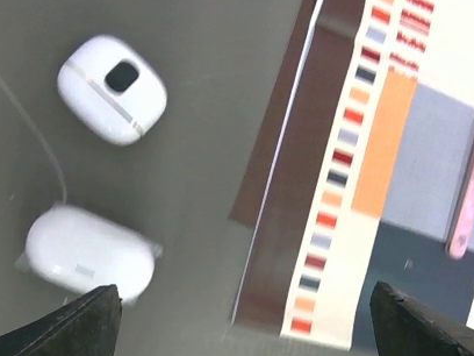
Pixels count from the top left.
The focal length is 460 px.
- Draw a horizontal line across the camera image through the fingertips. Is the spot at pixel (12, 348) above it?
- No.
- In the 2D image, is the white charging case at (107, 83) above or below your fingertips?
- In the 2D image, the white charging case at (107, 83) is above the fingertips.
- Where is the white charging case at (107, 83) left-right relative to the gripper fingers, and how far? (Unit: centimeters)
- For the white charging case at (107, 83): 7 cm left.
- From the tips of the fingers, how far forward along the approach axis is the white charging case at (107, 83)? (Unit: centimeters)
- Something like 13 cm.
